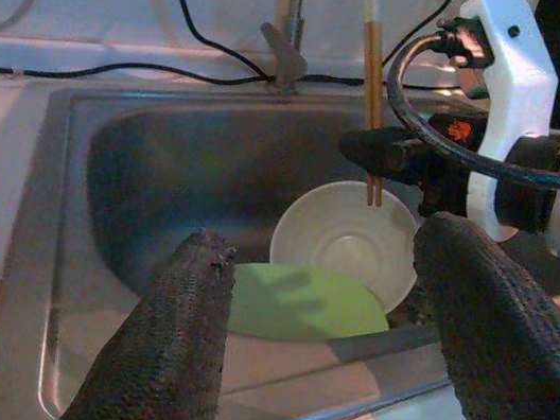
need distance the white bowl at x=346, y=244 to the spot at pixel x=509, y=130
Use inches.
That's roughly 12.5 in.
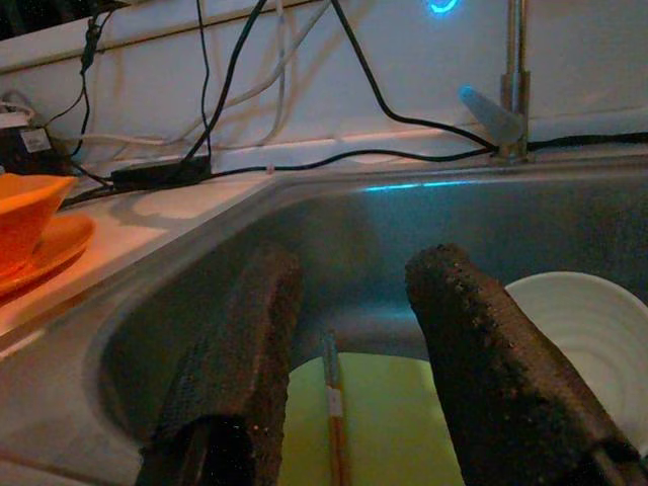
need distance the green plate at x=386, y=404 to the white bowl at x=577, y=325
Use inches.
That's roughly 6.7 in.
